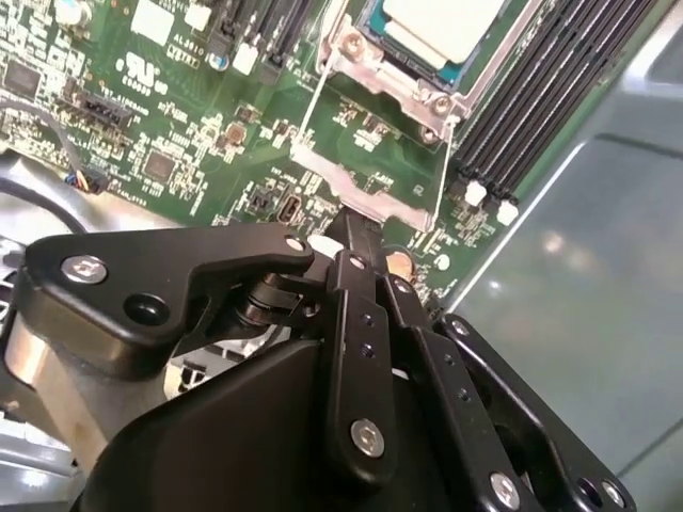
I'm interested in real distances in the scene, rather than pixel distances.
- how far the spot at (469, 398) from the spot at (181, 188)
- 158 mm
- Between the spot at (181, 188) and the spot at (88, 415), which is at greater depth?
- the spot at (181, 188)
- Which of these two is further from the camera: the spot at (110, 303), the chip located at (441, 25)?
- the chip located at (441, 25)
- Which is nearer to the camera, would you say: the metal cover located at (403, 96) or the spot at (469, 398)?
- the spot at (469, 398)
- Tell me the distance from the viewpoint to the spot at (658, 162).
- 160 mm
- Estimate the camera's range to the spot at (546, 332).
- 174 mm
